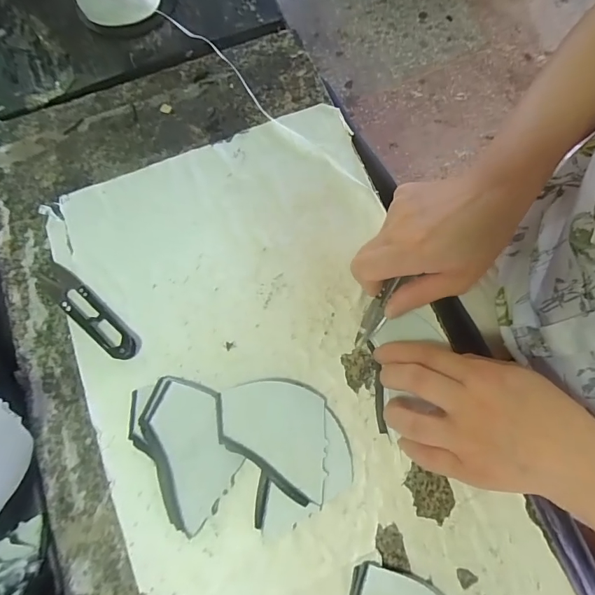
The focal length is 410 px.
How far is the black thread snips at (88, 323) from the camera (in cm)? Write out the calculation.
Opposite edges: (46, 269), (133, 357)
Actual span ~ 9.4 cm
Span in pixels = sqrt((133 - 46)**2 + (357 - 269)**2) = 124 px
Distance from the camera = focal length * actual span / span in pixels = 410 * 9.4 / 124 = 31.1 cm
